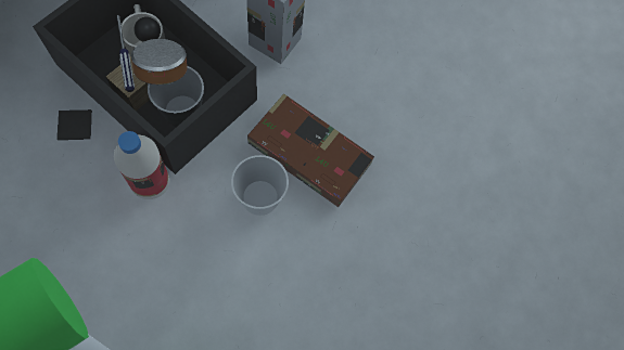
Query: Can you tell if the box seen at <310, 150> is more than 0.5 meters away from the camera?
(A) No
(B) Yes
Result: (B) Yes
Query: Please report the distance between the lens and the screwdriver seen at <125, 63>.
(A) 1.03 meters
(B) 1.84 meters
(C) 0.58 meters
(D) 3.28 meters
Result: (A) 1.03 meters
Query: Straight-line distance, the screwdriver seen at <125, 63> to the cup seen at <259, 183>?
(A) 0.18 meters
(B) 0.30 meters
Result: (B) 0.30 meters
Query: Is the cup seen at <259, 183> out past 0.6 meters from the camera?
(A) Yes
(B) No
Result: (A) Yes
